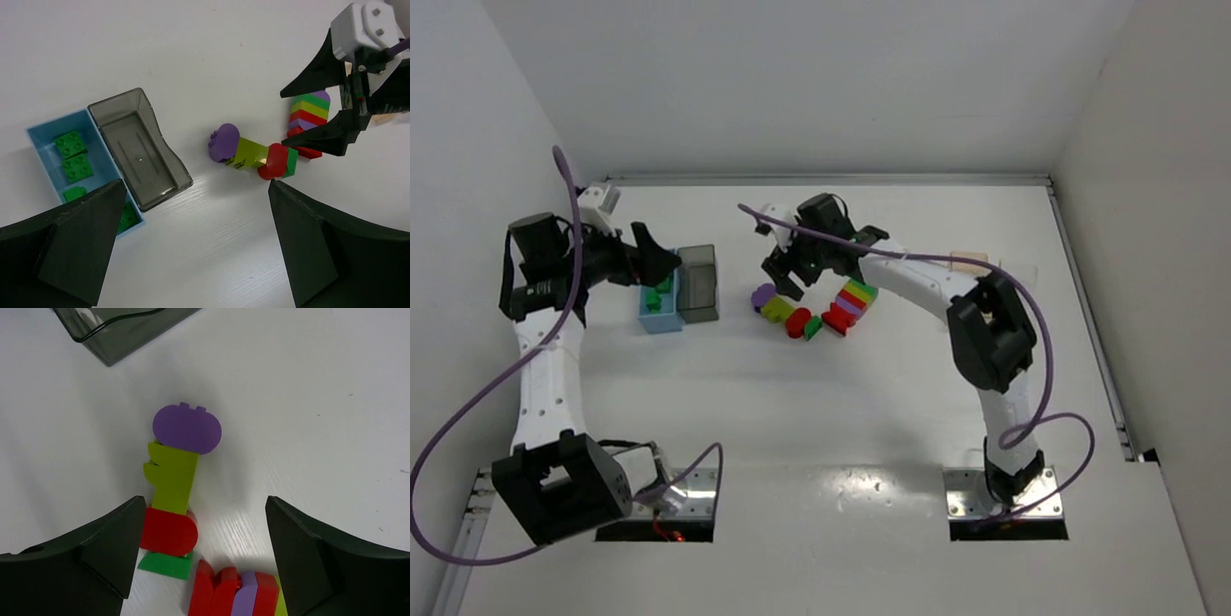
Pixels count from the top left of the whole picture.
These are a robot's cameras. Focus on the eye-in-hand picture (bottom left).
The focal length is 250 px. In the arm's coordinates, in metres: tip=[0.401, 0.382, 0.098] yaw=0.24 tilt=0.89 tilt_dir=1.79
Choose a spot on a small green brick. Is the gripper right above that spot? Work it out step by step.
Small green brick: at (166, 563)
Where the gripper would land: (203, 489)
Offset right in the picture ≈ -0.033 m
Offset up in the picture ≈ -0.066 m
Picture right, in the arm's axes = (cos(yaw), sin(yaw)) = (cos(0.24), sin(0.24)) = (0.971, 0.238)
Picture up, in the arm's axes = (-sin(yaw), cos(yaw)) = (-0.238, 0.971)
Move = offset right * picture right + offset up * picture up = -0.033 * (0.971, 0.238) + (-0.066) * (-0.238, 0.971) = (-0.016, -0.072) m
New position = tip + move = (0.401, 0.382) + (-0.016, -0.072) = (0.385, 0.310) m
Distance to move = sqrt((-0.016)^2 + (-0.072)^2) = 0.074 m
Lined up (within 0.02 m)? 0.074 >= 0.02, so no
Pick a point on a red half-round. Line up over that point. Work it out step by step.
Red half-round: at (168, 531)
Where the gripper would land: (203, 489)
Offset right in the picture ≈ -0.031 m
Offset up in the picture ≈ -0.036 m
Picture right, in the arm's axes = (cos(yaw), sin(yaw)) = (cos(0.24), sin(0.24)) = (0.971, 0.238)
Picture up, in the arm's axes = (-sin(yaw), cos(yaw)) = (-0.238, 0.971)
Move = offset right * picture right + offset up * picture up = -0.031 * (0.971, 0.238) + (-0.036) * (-0.238, 0.971) = (-0.022, -0.042) m
New position = tip + move = (0.401, 0.382) + (-0.022, -0.042) = (0.379, 0.340) m
Distance to move = sqrt((-0.022)^2 + (-0.042)^2) = 0.047 m
Lined up before the move (within 0.02 m)? 0.047 >= 0.02, so no
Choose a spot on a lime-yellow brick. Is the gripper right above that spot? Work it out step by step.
Lime-yellow brick: at (173, 478)
Where the gripper would land: (203, 489)
Offset right in the picture ≈ -0.027 m
Offset up in the picture ≈ 0.012 m
Picture right, in the arm's axes = (cos(yaw), sin(yaw)) = (cos(0.24), sin(0.24)) = (0.971, 0.238)
Picture up, in the arm's axes = (-sin(yaw), cos(yaw)) = (-0.238, 0.971)
Move = offset right * picture right + offset up * picture up = -0.027 * (0.971, 0.238) + 0.012 * (-0.238, 0.971) = (-0.029, 0.005) m
New position = tip + move = (0.401, 0.382) + (-0.029, 0.005) = (0.372, 0.387) m
Distance to move = sqrt((-0.029)^2 + 0.005^2) = 0.029 m
Lined up (within 0.02 m)? 0.029 >= 0.02, so no
